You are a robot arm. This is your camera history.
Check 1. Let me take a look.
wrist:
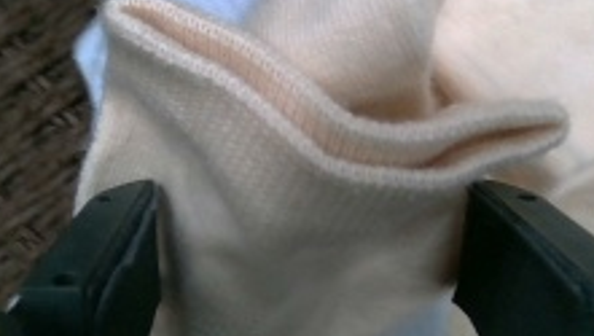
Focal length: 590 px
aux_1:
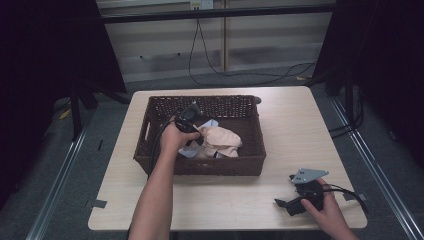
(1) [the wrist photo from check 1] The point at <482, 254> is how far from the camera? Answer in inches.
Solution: 3.5in
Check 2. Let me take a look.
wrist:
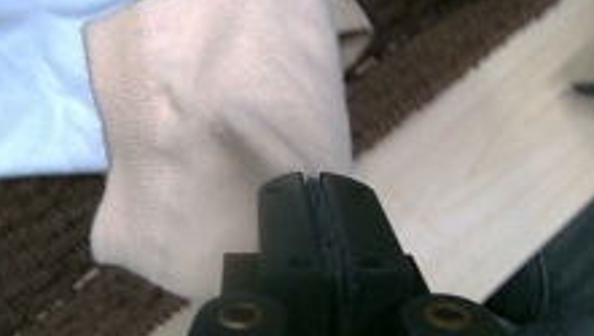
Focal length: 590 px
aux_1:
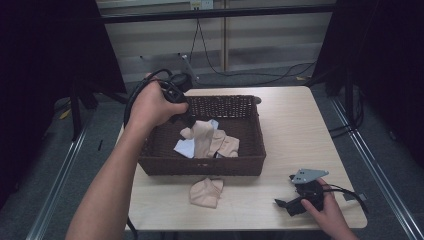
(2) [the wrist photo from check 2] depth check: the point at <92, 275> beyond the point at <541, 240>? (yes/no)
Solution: No
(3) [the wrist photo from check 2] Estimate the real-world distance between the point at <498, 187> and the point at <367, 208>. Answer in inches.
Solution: 12.4in
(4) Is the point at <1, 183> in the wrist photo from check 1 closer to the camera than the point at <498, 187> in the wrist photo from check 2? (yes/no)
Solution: Yes
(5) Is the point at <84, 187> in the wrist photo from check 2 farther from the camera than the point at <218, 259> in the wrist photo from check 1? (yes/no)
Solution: Yes
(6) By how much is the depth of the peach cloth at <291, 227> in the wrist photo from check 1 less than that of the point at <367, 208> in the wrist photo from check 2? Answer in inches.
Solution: 1.0in
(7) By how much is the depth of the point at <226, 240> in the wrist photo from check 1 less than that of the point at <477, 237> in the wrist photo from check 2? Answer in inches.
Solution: 12.2in
